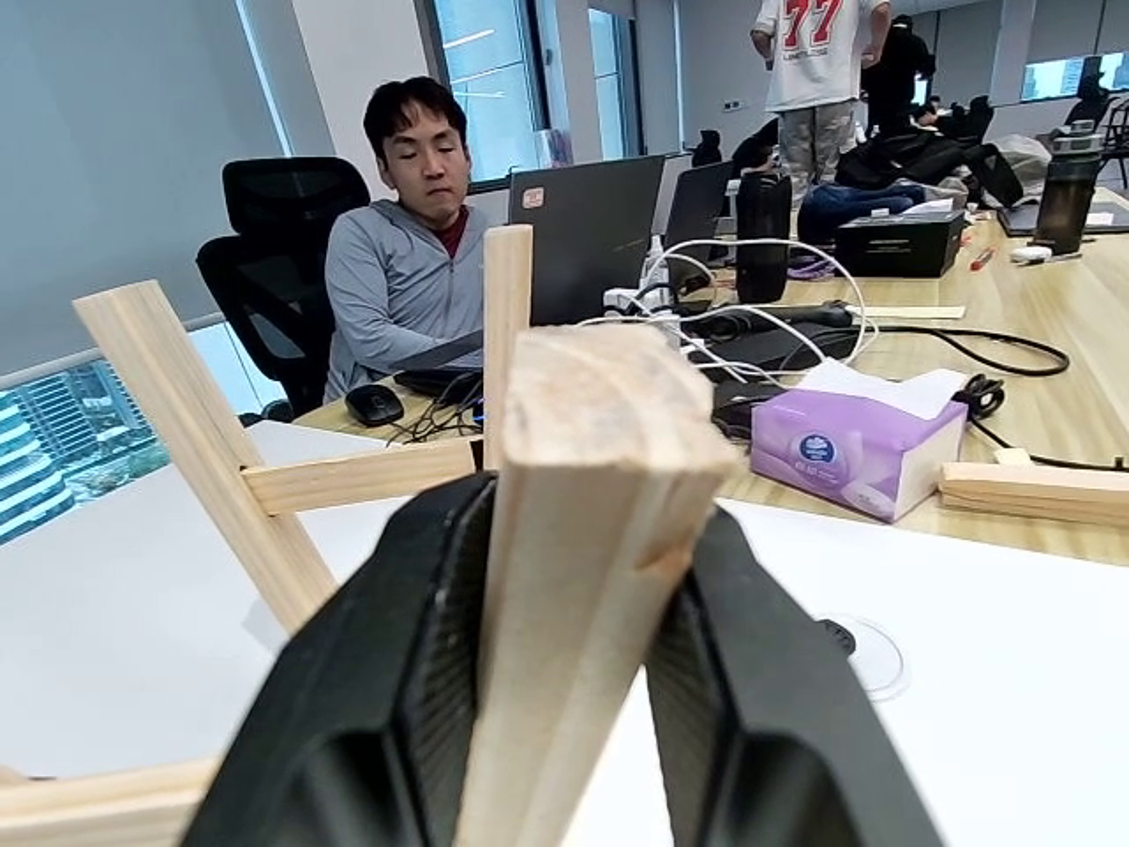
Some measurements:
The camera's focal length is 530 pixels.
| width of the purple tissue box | 3.1in |
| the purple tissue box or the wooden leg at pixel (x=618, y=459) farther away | The purple tissue box |
